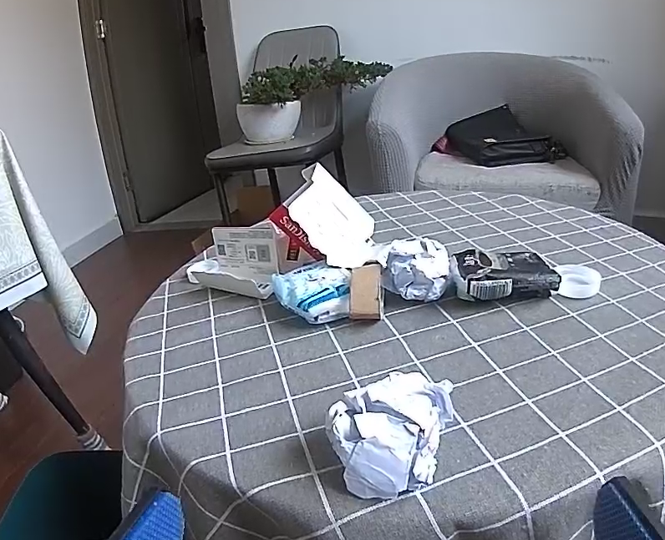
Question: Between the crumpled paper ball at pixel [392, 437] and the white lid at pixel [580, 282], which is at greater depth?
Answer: The white lid, it's more distant.

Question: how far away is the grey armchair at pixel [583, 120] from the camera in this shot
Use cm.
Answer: Depth: 125.6 centimeters.

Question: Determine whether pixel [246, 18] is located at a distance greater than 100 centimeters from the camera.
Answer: yes

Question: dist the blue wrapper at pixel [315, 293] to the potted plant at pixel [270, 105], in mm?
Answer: Looks like 1377 millimeters.

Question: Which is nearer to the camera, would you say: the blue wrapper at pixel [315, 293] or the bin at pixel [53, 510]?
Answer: The nearer one is the blue wrapper.

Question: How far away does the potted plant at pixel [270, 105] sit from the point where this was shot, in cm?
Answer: It's about 160.7 centimeters away.

